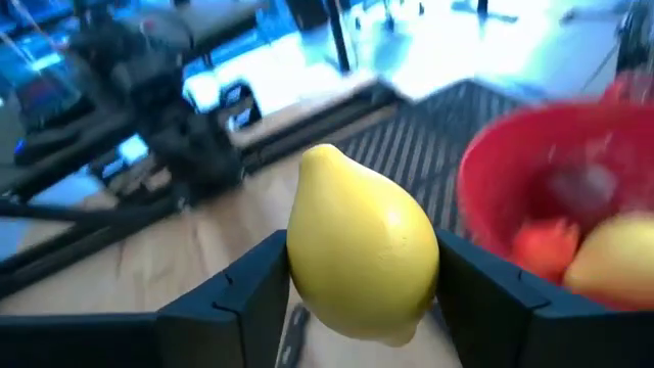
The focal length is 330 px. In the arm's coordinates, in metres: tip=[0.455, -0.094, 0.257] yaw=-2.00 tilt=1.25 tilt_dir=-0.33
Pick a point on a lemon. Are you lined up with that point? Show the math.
Lemon: at (360, 255)
Where the gripper would land, going straight down: (365, 240)
Gap right in the image: about 0.001 m
Gap up in the image: about -0.019 m
Image right, in the arm's axes = (cos(yaw), sin(yaw)) = (cos(-2.00), sin(-2.00)) = (-0.416, -0.909)
Image up, in the arm's axes = (-sin(yaw), cos(yaw)) = (0.909, -0.416)
Move = gap right * image right + gap up * image up = 0.001 * (-0.416, -0.909) + (-0.019) * (0.909, -0.416) = (-0.018, 0.007) m
Target = tip + move = (0.455, -0.094) + (-0.018, 0.007) = (0.437, -0.087) m
Length of the move = sqrt((-0.018)^2 + 0.007^2) = 0.019 m
Lined up (within 0.02 m)? 0.019 < 0.02, so yes
